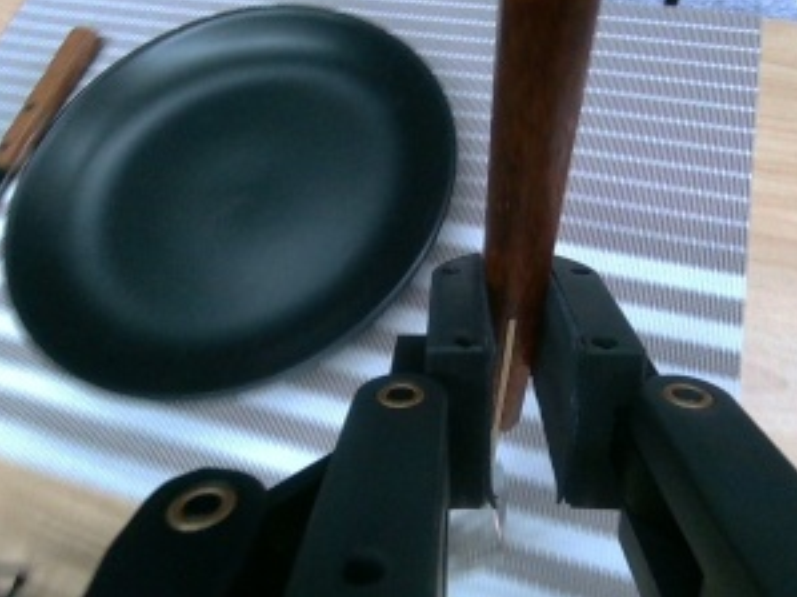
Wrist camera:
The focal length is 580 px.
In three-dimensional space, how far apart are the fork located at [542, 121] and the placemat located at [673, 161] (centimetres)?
Roughly 21.9 cm in a straight line.
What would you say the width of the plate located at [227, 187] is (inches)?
Approximately 8.4 in.
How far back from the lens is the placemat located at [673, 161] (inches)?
Approximately 10.5 in.
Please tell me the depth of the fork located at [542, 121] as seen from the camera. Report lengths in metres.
I'd estimate 0.070 m.
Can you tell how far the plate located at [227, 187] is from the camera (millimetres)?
287 mm, roughly.
